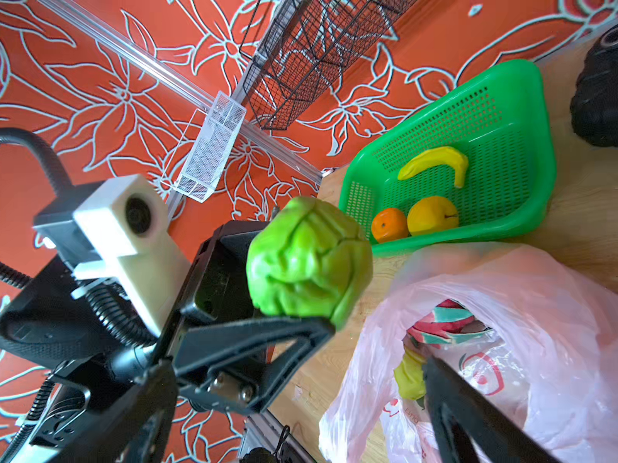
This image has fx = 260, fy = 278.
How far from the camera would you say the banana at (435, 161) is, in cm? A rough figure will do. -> The depth is 52 centimetres.
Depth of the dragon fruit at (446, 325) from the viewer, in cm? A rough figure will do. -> 35 centimetres.
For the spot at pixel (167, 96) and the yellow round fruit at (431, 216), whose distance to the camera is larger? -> The spot at pixel (167, 96) is the more distant one.
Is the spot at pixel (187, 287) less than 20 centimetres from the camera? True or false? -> True
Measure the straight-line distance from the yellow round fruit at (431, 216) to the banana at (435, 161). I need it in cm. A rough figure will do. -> approx 16 centimetres
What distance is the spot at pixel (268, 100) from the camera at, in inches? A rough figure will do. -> Maybe 29 inches.
